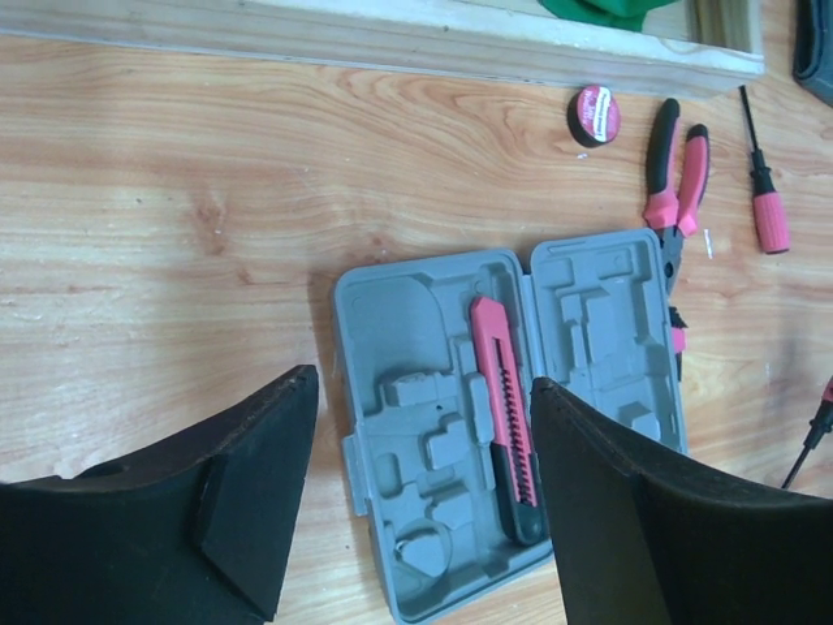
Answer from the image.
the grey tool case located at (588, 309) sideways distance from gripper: 110 millimetres right.
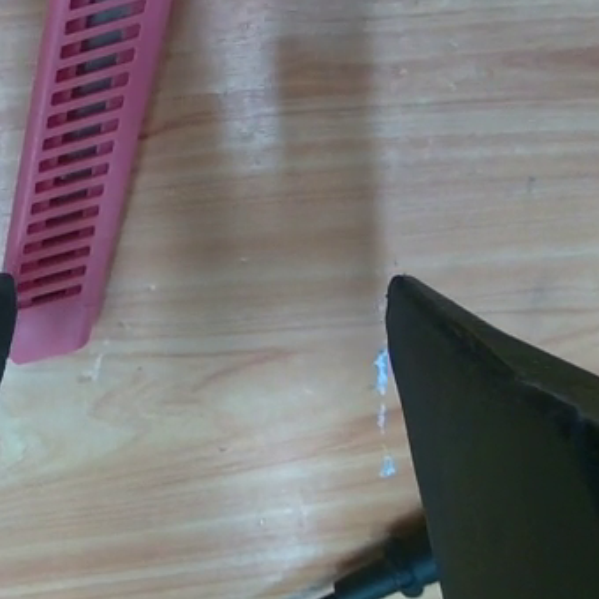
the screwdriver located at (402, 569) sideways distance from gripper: 56 millimetres right.
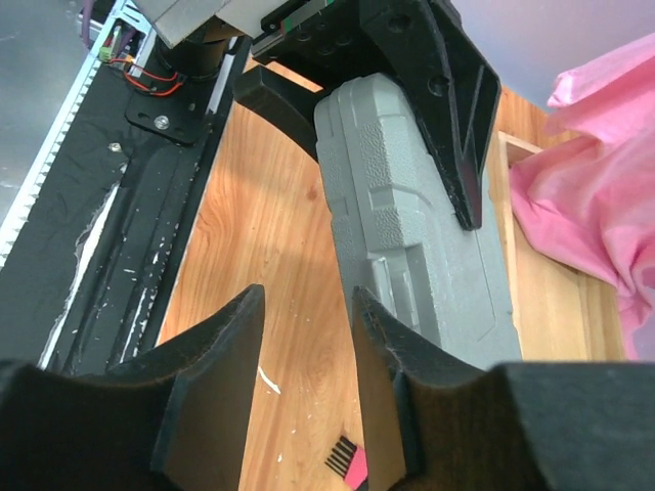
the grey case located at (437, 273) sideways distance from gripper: 55 millimetres right.
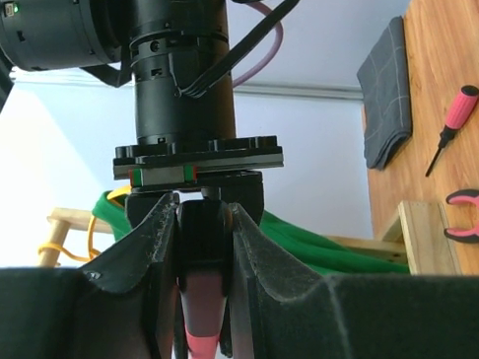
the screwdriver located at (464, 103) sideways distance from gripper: 293 millimetres right.
